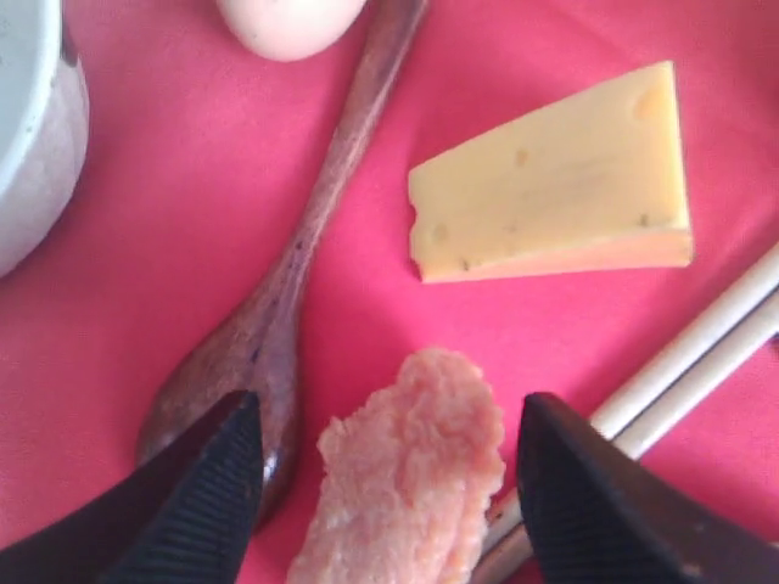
Operator: how far till the fingertips are even with the red cloth seen at (212,133)
In mm, please. A rough figure will do. Spell it out.
Robot: Seventy-seven millimetres.
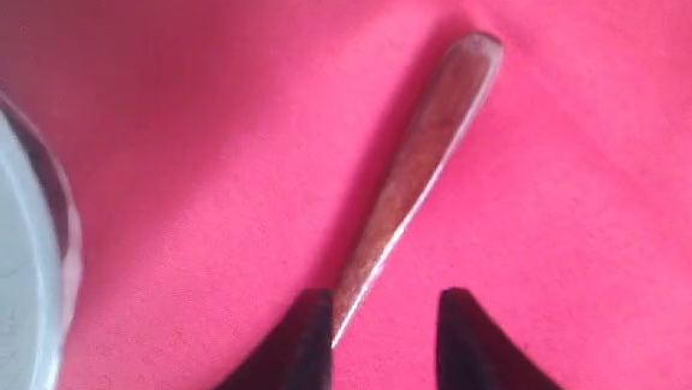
Operator: how far till the fingertips are even with the red cloth seen at (220,63)
In mm, please. A rough figure will do. Spell it out.
Robot: Fifty-six millimetres.
